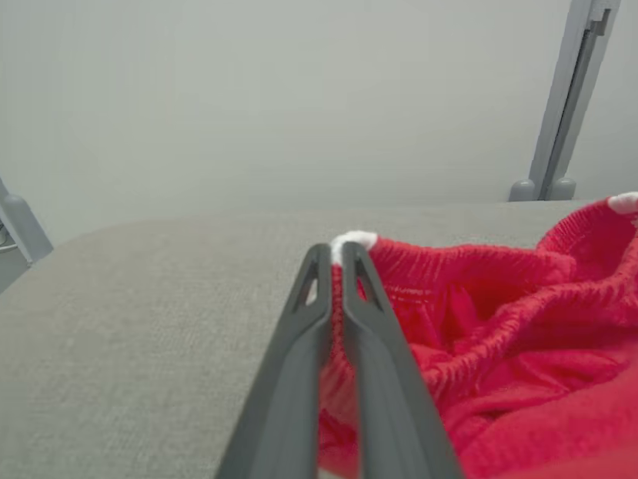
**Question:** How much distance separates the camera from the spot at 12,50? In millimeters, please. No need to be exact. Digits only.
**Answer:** 595

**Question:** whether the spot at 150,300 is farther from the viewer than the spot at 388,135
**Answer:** no

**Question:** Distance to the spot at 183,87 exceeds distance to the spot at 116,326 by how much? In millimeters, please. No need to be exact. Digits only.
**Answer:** 322

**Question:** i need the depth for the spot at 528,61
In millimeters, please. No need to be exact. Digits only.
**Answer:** 516

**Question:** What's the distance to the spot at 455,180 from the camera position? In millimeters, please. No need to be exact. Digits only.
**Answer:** 642

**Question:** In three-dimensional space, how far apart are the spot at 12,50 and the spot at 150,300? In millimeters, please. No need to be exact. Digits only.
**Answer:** 576

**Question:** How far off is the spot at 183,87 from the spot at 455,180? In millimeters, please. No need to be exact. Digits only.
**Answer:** 475

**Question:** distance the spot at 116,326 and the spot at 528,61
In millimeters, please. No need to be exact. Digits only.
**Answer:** 603

